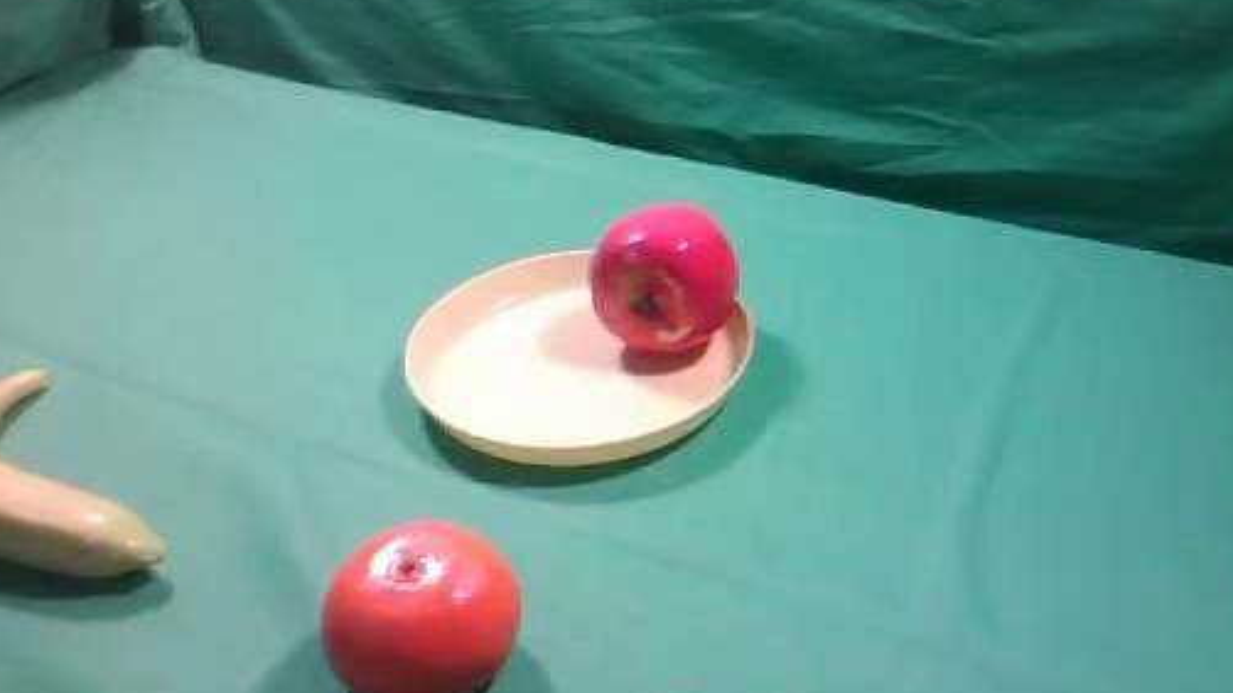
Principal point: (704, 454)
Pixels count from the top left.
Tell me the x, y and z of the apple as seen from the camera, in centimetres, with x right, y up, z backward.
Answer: [-2.1, 9.6, -62.2]
